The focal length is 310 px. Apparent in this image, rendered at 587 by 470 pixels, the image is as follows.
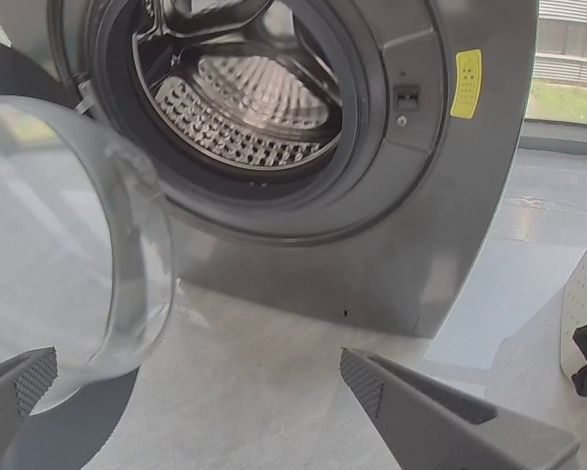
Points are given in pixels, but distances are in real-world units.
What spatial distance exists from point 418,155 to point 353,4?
5.62 inches

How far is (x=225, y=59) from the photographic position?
53.9cm

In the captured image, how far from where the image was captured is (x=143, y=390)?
1.836 feet

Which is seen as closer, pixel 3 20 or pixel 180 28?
pixel 3 20

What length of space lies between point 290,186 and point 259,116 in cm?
21.2

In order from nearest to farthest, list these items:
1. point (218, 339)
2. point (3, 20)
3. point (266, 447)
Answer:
point (3, 20) < point (266, 447) < point (218, 339)

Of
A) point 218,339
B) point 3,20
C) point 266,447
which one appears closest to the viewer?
point 3,20

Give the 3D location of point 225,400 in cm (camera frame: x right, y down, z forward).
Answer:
(-11.1, 31.6, 54.4)

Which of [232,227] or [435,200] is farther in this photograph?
[232,227]

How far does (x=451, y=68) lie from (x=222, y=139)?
36.6cm

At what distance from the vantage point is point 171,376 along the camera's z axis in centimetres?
58.1

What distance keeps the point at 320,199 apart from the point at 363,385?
274 mm

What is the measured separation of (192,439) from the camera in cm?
49.9

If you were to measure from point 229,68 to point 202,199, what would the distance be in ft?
1.011

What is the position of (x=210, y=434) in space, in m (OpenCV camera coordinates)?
(-0.126, 0.370, 0.504)

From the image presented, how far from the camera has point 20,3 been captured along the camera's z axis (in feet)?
0.657

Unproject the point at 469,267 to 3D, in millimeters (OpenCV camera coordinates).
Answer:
(218, 43, 378)

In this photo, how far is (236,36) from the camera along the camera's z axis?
50.0 cm

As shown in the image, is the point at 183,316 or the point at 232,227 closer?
the point at 232,227

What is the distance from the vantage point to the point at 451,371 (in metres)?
0.532

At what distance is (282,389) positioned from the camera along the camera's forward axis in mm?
552

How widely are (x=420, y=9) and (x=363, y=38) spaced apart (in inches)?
1.89

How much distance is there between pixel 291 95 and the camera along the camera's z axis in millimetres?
558
